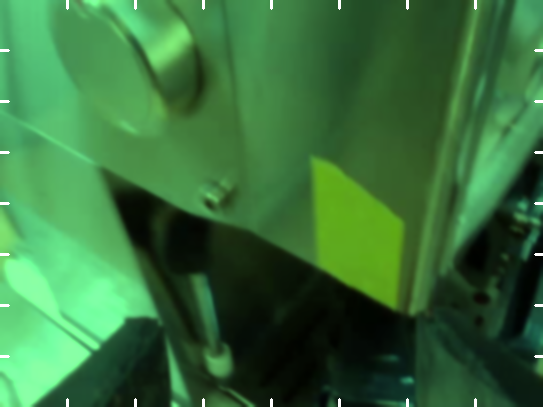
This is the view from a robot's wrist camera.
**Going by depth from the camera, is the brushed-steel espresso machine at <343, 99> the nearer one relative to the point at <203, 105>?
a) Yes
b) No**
a) Yes

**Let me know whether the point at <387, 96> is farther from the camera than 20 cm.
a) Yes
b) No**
b) No

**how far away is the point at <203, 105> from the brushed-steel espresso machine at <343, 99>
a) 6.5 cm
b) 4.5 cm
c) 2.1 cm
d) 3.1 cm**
b) 4.5 cm

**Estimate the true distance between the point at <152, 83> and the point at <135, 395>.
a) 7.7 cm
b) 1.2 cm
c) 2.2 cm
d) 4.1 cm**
a) 7.7 cm

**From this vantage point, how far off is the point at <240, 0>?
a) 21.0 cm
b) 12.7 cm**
b) 12.7 cm

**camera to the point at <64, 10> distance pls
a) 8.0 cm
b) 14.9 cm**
b) 14.9 cm

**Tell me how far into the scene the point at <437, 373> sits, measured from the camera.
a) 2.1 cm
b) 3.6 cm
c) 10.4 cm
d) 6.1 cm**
c) 10.4 cm

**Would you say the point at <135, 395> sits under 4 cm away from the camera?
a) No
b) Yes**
a) No

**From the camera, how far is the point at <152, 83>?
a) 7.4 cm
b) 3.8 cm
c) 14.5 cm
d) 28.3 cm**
c) 14.5 cm

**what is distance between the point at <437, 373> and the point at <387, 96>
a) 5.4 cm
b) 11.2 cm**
a) 5.4 cm

